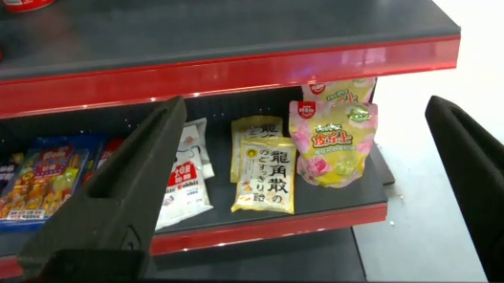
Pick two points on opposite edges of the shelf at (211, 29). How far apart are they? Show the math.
True size ≈ 53.0 cm
Opposite edges: (2, 50), (439, 8)
Size in the image = √((439 − 2)² + (50 − 8)²) = 439 px
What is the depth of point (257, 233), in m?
0.673
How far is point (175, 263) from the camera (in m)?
0.962
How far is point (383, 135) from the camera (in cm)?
154.1
